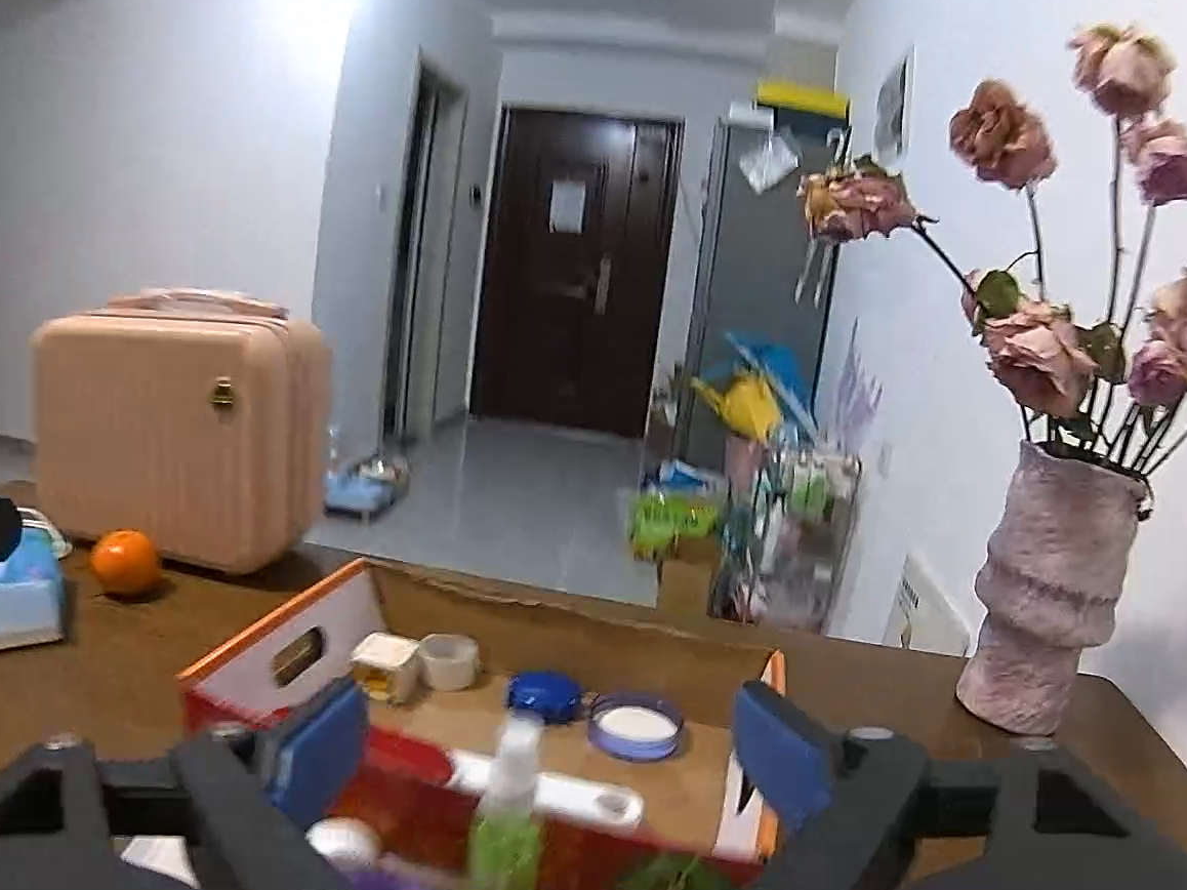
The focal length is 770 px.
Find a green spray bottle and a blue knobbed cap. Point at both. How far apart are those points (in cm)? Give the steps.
Green spray bottle: at (510, 820), depth ≈ 30.6 cm
Blue knobbed cap: at (543, 694), depth ≈ 53.6 cm
Gap in the image plane ≈ 1.2 cm
Depth gap = 53.6 − 30.6 = 23.0 cm
Distance = √(gap in the image plane² + depth gap²) = √(1.2² + 23.0²) = 23.0 cm
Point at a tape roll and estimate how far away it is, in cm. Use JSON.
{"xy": [449, 661], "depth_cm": 55.3}
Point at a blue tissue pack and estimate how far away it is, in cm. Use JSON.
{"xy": [3, 605], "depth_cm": 48.7}
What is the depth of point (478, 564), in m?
2.809
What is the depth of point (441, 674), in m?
0.553
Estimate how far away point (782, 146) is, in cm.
277.5
